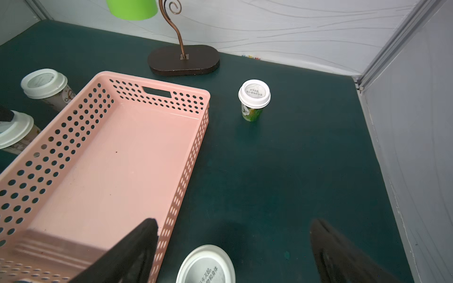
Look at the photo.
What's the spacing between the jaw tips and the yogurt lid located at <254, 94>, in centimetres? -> 30.3 centimetres.
